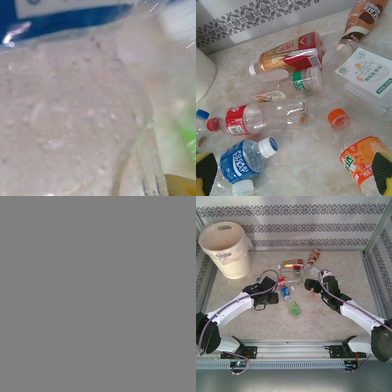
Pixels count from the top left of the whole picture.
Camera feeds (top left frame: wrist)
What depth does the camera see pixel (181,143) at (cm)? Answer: 23.5 centimeters from the camera.
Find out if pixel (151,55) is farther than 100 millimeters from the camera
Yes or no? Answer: yes
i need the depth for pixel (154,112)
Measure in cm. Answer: Approximately 22.7 centimeters.
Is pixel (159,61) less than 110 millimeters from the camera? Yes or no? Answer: no
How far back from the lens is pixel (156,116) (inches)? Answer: Somewhere near 9.0 inches.
